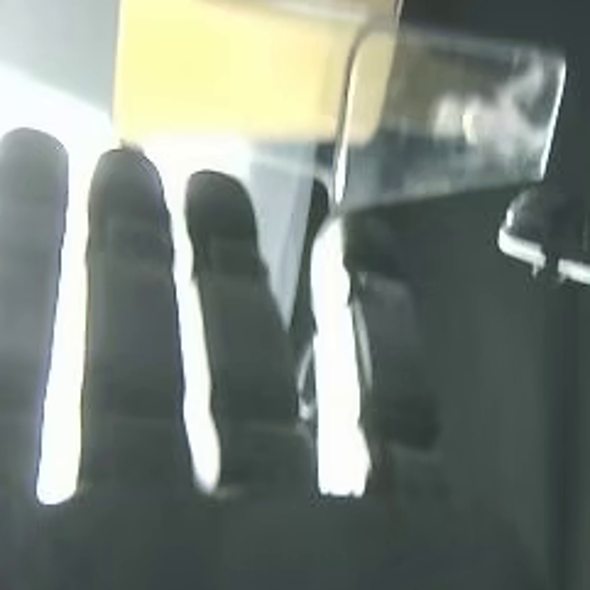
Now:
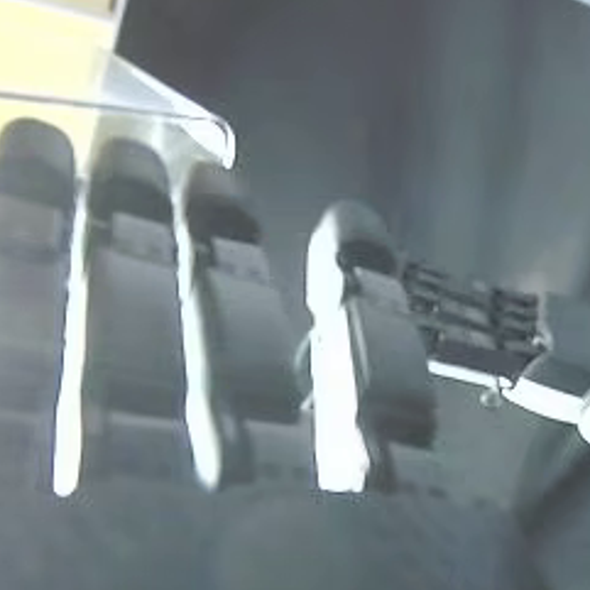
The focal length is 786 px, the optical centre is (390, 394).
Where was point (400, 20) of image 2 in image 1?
[582, 9]
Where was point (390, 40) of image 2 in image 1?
[573, 28]
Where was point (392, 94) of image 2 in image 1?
[577, 76]
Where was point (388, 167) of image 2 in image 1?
[575, 144]
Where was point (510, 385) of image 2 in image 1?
out of view
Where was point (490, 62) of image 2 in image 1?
out of view
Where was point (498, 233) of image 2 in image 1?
out of view
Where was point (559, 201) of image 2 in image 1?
out of view
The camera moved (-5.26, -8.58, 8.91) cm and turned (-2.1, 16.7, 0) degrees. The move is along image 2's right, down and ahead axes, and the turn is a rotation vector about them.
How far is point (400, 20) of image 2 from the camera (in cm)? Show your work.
In image 1: (582, 9)
Lens distortion: too large to triangulate
Depth ≈ 80.5 cm
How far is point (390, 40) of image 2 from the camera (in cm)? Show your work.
In image 1: (573, 28)
Lens distortion: too large to triangulate
Depth ≈ 81.3 cm
